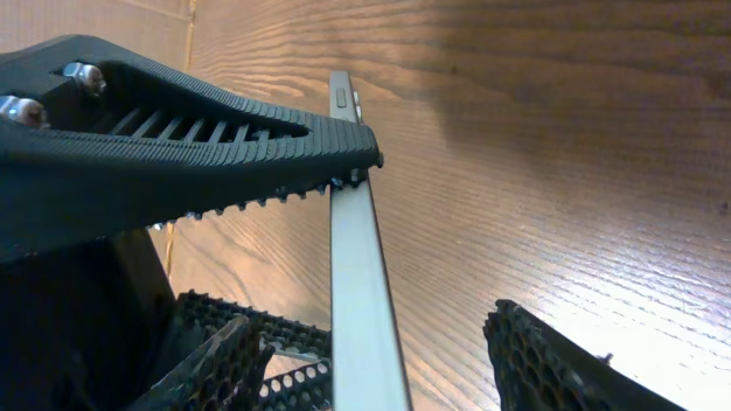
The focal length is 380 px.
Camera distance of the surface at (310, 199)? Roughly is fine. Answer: ~36 centimetres
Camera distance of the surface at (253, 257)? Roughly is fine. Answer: ~45 centimetres
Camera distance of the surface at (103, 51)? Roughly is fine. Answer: ~8 centimetres
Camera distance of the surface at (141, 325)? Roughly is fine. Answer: ~12 centimetres
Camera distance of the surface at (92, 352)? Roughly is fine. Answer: ~10 centimetres
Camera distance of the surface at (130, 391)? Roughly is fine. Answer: ~11 centimetres
